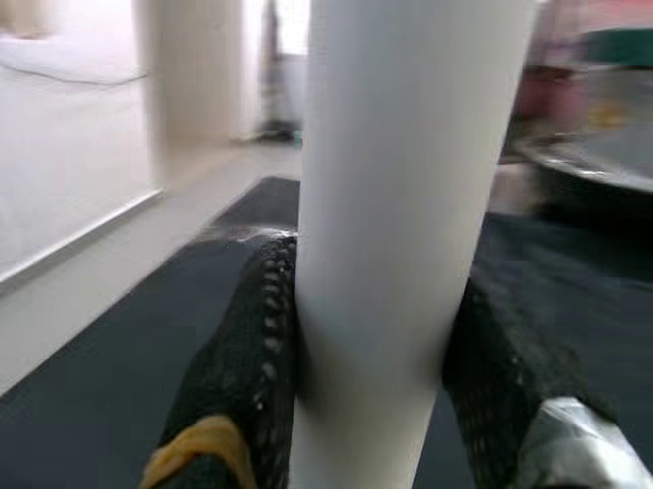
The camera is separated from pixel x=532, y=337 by 62 mm.
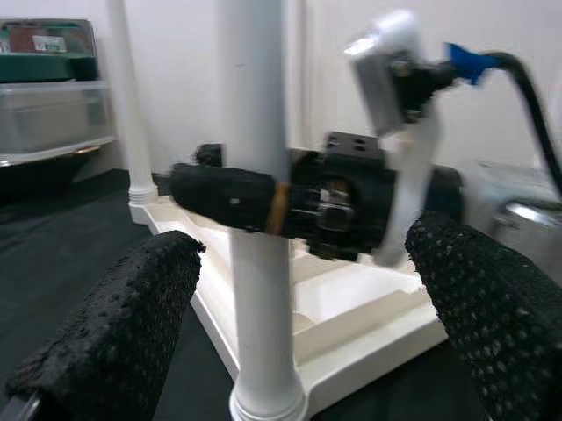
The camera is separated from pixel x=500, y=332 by 66 mm.
